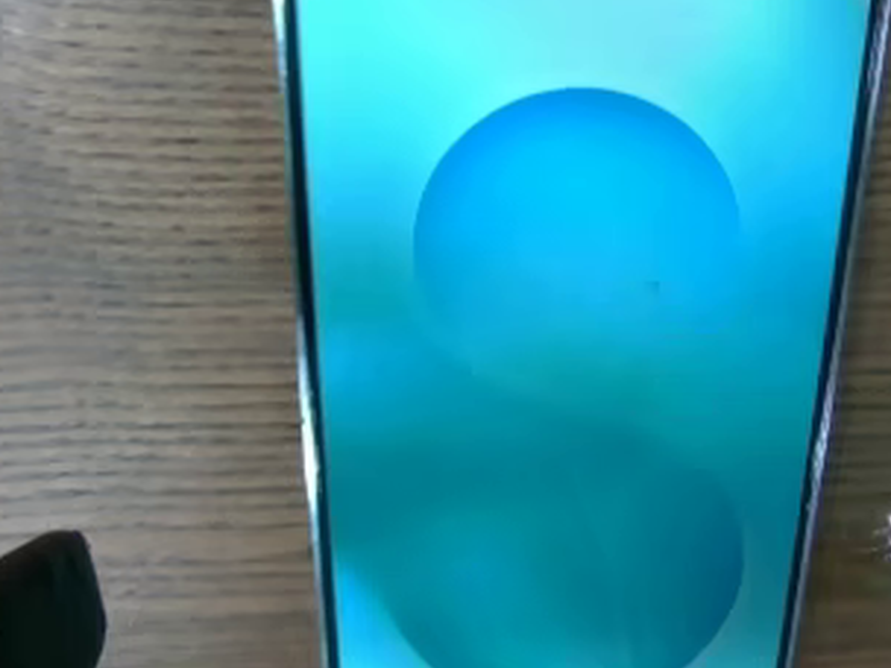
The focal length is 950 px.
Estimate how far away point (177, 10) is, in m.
0.117
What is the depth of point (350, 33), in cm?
11.5
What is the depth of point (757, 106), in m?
0.122
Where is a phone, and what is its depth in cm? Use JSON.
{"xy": [581, 24], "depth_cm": 11.7}
